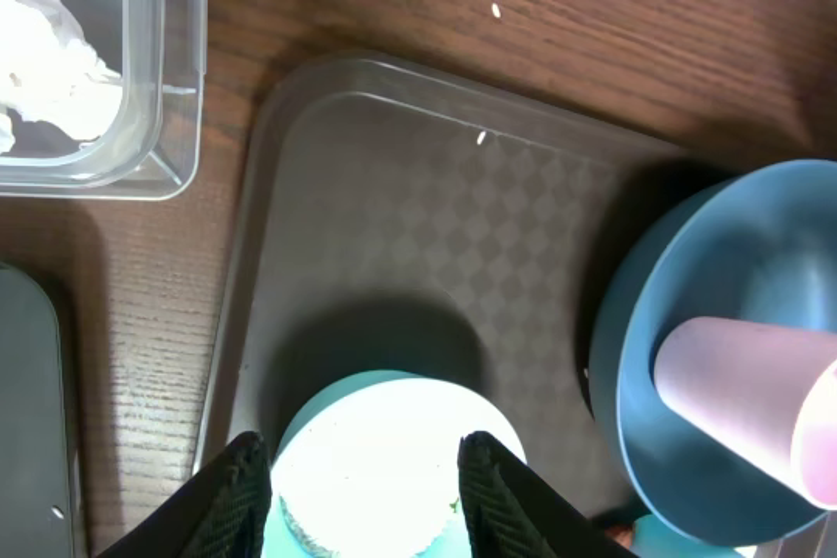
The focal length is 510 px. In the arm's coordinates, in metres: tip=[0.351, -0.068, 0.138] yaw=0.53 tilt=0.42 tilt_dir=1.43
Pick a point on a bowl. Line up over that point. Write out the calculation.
Bowl: pixel (744, 256)
Where the gripper would land: (275, 312)
Error right in the picture ≈ 0.271 m
Error up in the picture ≈ 0.023 m
Picture right, in the arm's axes = (cos(yaw), sin(yaw)) = (cos(0.53), sin(0.53)) = (0.863, 0.506)
Picture up, in the arm's axes = (-sin(yaw), cos(yaw)) = (-0.506, 0.863)
Move = error right · picture right + error up · picture up = 0.271 · (0.863, 0.506) + 0.023 · (-0.506, 0.863) = (0.222, 0.157) m
Goal = tip + move = (0.351, -0.068) + (0.222, 0.157) = (0.573, 0.089) m
Distance to move = √(0.222² + 0.157²) = 0.272 m
Lined up to begin with (within 0.02 m)? 0.272 ≥ 0.02, so no
